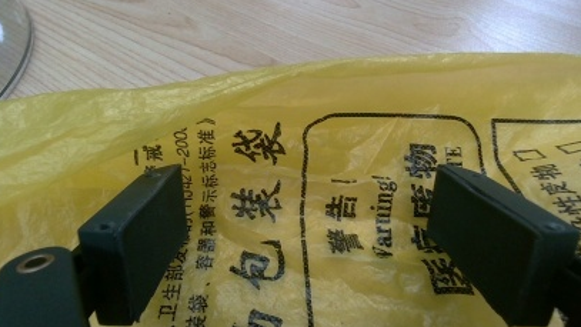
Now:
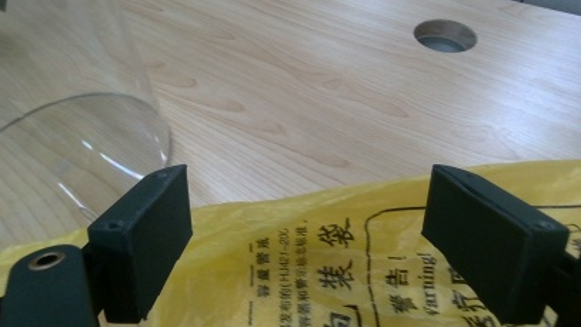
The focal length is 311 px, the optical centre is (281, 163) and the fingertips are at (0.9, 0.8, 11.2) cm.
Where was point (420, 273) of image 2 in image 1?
[373, 202]
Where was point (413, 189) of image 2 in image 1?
[373, 78]
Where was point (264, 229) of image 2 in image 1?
[150, 129]
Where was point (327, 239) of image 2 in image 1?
[246, 150]
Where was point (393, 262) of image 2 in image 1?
[338, 186]
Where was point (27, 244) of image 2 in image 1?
out of view
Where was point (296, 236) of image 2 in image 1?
[199, 144]
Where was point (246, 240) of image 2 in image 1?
[126, 147]
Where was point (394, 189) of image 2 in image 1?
[345, 73]
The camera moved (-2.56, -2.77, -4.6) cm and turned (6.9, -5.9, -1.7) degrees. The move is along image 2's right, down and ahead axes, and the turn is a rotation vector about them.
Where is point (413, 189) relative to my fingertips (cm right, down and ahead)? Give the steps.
In image 1: (373, 78)
Lens distortion: small
Corrected for the turn = (373, 78) rotated by (-6.9, 5.9, 1.7) degrees = (408, 118)
Parallax in y = 118 - 189 = -71 px
Pixels from centre = 118 - 163 = -45 px
Depth = (focal length · move down - pixels from centre · move ahead) / parallax = (311 · (-2.77) - (-45) · (-4.6)) / (-71) = (-861.47 - 207) / (-71) = -1068.47 / (-71) = 15.0 cm
Right of the camera = (x - centre x) · depth / focal length = (413 - 281) · 15.0 / 311 = 6.4 cm
Down from the camera = (y - centre y) · depth / focal length = (189 - 163) · 15.0 / 311 = 1.3 cm
From the fingertips = (right, down, depth) - fingertips = (6.4, 1.3, 15.0) - (0.9, 0.8, 11.2) = (5.5, 0.5, 3.8) cm
Would closing now pinch that exact spot? no
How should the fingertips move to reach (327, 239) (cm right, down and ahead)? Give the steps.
In image 1: (246, 150)
Lens distortion: small
Corrected for the turn = (246, 150) rotated by (-6.9, 5.9, 1.7) degrees = (278, 187)
Parallax in y = 187 - 239 = -52 px
Pixels from centre = 187 - 163 = 24 px
Depth = (focal length · move down - pixels from centre · move ahead) / parallax = (311 · (-2.77) - 24 · (-4.6)) / (-52) = (-861.47 - (-110.4)) / (-52) = -751.07 / (-52) = 14.4 cm
Right of the camera = (x - centre x) · depth / focal length = (327 - 281) · 14.4 / 311 = 2.1 cm
Down from the camera = (y - centre y) · depth / focal length = (239 - 163) · 14.4 / 311 = 3.5 cm
From the fingertips = (right, down, depth) - fingertips = (2.1, 3.5, 14.4) - (0.9, 0.8, 11.2) = (1.2, 2.7, 3.2) cm
Would closing now pinch that exact spot? no
